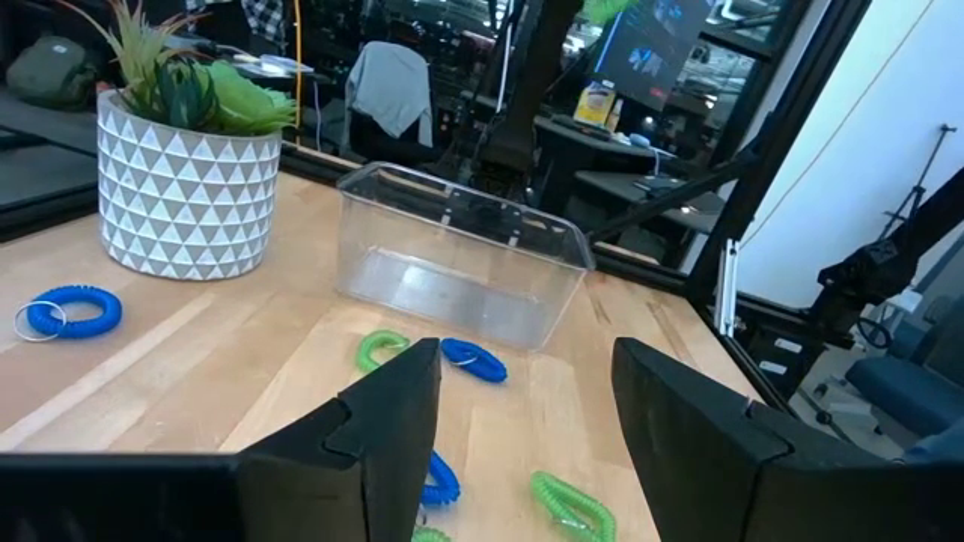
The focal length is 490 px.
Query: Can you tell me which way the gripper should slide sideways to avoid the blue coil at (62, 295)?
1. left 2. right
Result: 2
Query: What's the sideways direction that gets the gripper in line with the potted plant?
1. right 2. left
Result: 2
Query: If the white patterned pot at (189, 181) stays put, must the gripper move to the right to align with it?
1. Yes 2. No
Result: 2
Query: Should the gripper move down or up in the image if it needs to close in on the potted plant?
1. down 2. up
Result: 2
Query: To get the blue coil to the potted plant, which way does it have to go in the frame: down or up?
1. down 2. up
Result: 2
